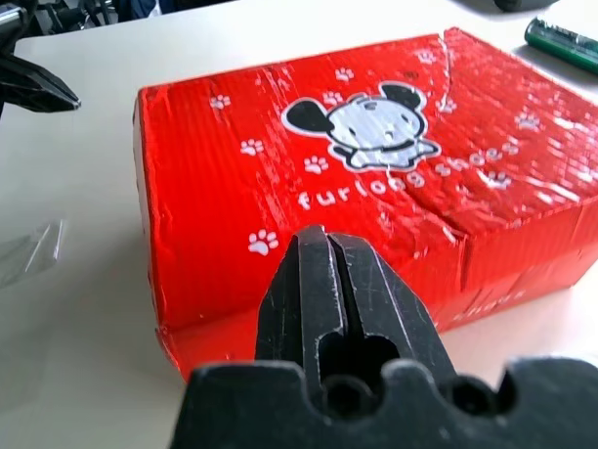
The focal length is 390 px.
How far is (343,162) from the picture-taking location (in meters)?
0.168

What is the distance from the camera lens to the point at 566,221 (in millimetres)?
149

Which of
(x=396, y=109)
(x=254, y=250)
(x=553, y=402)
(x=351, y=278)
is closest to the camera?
(x=553, y=402)

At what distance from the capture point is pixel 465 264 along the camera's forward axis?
0.146 metres

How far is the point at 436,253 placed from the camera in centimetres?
13.5

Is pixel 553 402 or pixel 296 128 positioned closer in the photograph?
pixel 553 402

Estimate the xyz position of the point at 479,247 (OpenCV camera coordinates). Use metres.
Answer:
(0.066, 0.009, 0.141)

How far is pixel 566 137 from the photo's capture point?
171mm

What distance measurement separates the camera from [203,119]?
0.198m

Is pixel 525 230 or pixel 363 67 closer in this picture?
pixel 525 230

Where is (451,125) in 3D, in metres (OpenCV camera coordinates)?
(0.072, -0.047, 0.182)

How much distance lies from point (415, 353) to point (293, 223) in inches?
3.60

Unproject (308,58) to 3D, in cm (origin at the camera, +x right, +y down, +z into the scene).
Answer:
(0.6, -10.0, 23.2)

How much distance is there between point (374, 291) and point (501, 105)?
16.4cm

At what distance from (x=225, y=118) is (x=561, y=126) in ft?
0.529

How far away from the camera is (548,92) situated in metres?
0.197

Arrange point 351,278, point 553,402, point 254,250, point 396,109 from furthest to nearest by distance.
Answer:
point 396,109 → point 254,250 → point 351,278 → point 553,402

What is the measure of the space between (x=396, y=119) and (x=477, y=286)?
0.280 feet

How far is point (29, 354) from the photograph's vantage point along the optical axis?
0.184 metres

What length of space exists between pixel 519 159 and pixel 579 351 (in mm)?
89

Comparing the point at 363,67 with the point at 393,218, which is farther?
the point at 363,67

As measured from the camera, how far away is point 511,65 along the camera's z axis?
0.705 ft

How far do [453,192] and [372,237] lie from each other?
4.0cm
